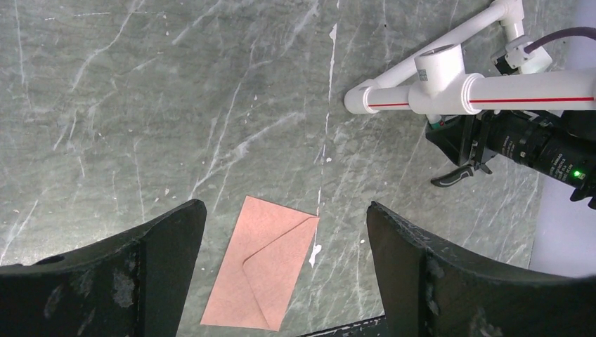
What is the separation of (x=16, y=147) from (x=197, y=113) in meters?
0.160

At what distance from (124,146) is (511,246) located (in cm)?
75.9

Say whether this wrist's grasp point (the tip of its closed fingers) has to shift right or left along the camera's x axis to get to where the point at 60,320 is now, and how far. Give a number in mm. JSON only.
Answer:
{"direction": "left", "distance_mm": 41}

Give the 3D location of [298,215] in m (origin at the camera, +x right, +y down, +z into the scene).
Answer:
(0.002, 0.060, 0.402)

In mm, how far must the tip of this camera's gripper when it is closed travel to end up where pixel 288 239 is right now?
260

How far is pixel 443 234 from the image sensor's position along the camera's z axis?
21.53 inches

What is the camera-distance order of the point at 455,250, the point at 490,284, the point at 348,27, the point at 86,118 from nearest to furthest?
the point at 490,284
the point at 455,250
the point at 86,118
the point at 348,27

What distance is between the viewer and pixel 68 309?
61 mm

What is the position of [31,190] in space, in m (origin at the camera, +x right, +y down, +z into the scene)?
(-0.242, 0.018, 0.273)

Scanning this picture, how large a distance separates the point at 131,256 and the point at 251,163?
0.284 m

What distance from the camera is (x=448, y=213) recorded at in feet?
1.784

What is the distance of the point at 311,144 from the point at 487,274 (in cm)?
33.9

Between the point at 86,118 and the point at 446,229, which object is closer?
the point at 86,118

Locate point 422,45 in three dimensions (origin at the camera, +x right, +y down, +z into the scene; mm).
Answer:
(191, -191, 461)

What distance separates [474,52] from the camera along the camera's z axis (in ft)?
1.695

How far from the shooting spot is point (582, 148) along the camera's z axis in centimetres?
31.4

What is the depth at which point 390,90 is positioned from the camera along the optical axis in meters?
0.331

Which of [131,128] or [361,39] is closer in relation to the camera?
[131,128]

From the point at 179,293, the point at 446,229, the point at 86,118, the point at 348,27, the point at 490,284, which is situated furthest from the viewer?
the point at 446,229

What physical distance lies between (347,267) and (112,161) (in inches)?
13.40

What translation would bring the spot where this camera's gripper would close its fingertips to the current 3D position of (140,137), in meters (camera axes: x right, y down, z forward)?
(-0.153, -0.051, 0.158)

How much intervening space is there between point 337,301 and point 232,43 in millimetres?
383

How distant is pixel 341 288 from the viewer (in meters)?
0.456

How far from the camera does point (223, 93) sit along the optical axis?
1.111ft

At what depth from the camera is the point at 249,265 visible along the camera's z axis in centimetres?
37.9

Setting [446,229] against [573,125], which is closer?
[573,125]

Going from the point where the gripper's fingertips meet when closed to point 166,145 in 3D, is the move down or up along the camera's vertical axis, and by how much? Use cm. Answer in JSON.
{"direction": "up", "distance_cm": 4.4}
